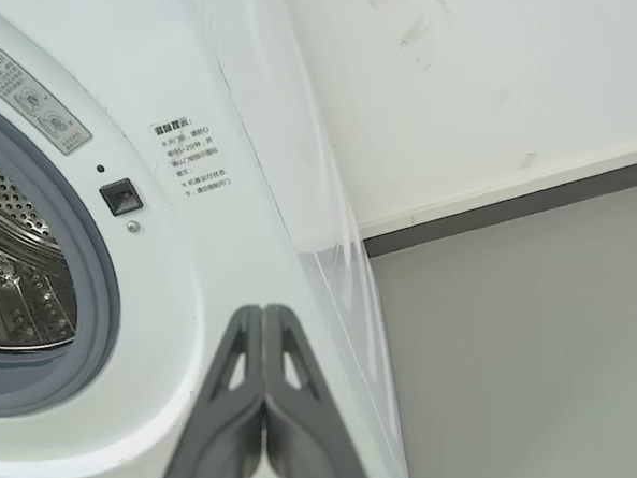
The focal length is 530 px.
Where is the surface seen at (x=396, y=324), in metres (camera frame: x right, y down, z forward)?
(0.126, 0.141, 0.881)

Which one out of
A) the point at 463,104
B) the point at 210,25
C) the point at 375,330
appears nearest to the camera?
the point at 210,25

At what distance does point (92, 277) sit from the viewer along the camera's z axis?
37.7 centimetres

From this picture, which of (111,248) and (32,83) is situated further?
(111,248)

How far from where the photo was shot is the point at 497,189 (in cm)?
97.2

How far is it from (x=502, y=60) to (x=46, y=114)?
74.0cm

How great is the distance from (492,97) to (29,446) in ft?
2.699

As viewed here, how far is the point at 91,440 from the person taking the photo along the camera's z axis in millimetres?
480

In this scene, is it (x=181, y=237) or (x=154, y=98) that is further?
(x=181, y=237)

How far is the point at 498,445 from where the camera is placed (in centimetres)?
64.6

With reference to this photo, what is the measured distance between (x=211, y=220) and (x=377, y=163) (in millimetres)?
666

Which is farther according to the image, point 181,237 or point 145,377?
point 145,377

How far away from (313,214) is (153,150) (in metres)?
0.180

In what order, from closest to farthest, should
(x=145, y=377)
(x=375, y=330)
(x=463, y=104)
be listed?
(x=145, y=377)
(x=375, y=330)
(x=463, y=104)

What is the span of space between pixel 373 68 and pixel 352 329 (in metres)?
0.521

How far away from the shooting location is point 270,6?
1.821 ft

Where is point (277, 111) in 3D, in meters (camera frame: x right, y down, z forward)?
(-0.034, -0.102, 0.434)

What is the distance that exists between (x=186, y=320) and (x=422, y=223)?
0.693 metres

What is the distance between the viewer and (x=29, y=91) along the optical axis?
0.309 metres

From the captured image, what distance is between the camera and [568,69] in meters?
0.880

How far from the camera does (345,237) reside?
69.1cm

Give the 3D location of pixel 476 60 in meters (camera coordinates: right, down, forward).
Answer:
(0.239, -0.273, 0.878)

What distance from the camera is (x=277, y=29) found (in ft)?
1.893
